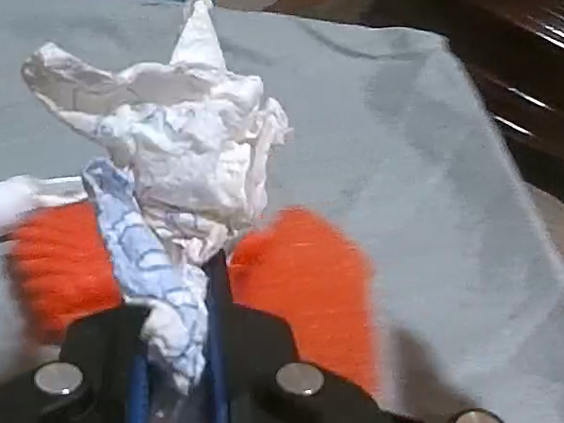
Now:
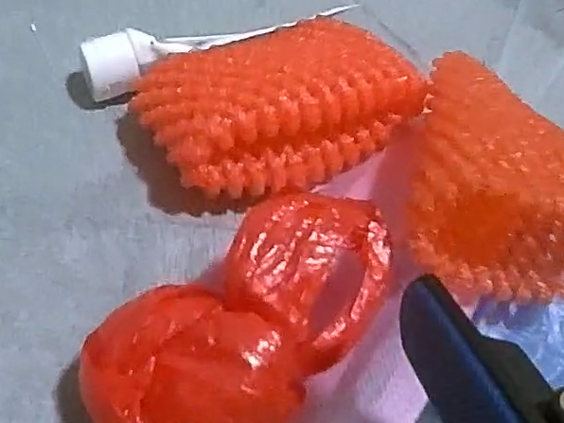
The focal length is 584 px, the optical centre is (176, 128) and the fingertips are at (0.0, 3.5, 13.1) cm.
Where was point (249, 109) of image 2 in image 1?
[96, 273]
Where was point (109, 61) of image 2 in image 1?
out of view
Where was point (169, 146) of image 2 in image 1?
[34, 295]
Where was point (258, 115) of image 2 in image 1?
[103, 279]
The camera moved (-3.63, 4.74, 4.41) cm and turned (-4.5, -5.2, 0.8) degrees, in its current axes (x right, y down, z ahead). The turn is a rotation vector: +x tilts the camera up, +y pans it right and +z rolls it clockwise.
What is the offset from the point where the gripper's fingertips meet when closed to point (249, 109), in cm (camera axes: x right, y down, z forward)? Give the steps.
In image 1: (96, 273)
Lens distortion: small
With the camera's turn undone = (96, 273) rotated by (4.5, 5.2, -0.8) degrees = (152, 225)
Shift in y = 225 - 109 = 116 px
Pixels from centre = 225 - 128 = 97 px
Depth = (focal length × move down - pixels from centre × move ahead) / shift = (584 × 4.74 - 97 × 4.41) / 116 = (2768.16 - 427.77) / 116 = 2340.39 / 116 = 20.2 cm
Right of the camera = (x - centre x) × depth / focal length = (249 - 176) × 20.2 / 584 = 2.5 cm
Down from the camera = (y - centre y) × depth / focal length = (109 - 128) × 20.2 / 584 = -0.7 cm
Offset = (right, down, depth) - fingertips = (2.5, -0.7, 20.2) - (0.0, 3.5, 13.1) = (2.5, -4.2, 7.1) cm
Between the fingers? no
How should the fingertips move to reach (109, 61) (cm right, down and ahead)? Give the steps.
In image 1: out of view, so can't triangulate
Depth by eye ≈ 24.6 cm
Right of the camera = (x - centre x) × depth / focal length = (109 - 176) × 24.6 / 584 = -2.8 cm
Down from the camera = (y - centre y) × depth / focal length = (61 - 128) × 24.6 / 584 = -2.8 cm
Offset = (right, down, depth) - fingertips = (-2.8, -2.8, 24.6) - (0.0, 3.5, 13.1) = (-2.8, -6.3, 11.5) cm
Between the fingers? no
